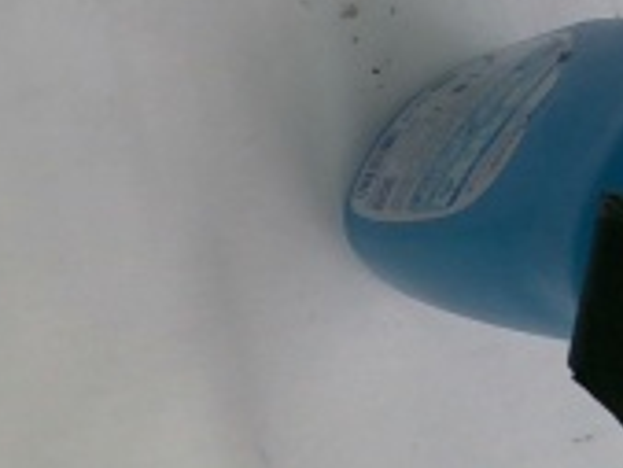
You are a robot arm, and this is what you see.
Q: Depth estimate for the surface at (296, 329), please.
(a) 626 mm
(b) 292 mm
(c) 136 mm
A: (b) 292 mm
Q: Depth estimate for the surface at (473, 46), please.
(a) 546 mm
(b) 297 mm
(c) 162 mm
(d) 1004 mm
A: (b) 297 mm
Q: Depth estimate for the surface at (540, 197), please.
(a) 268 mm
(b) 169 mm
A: (b) 169 mm
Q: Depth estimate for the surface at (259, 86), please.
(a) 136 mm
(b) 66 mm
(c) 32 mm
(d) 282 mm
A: (d) 282 mm
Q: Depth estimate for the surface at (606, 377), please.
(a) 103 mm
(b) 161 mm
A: (a) 103 mm
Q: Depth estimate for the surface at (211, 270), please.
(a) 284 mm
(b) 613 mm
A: (a) 284 mm
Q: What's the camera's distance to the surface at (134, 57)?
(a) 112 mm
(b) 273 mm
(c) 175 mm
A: (b) 273 mm
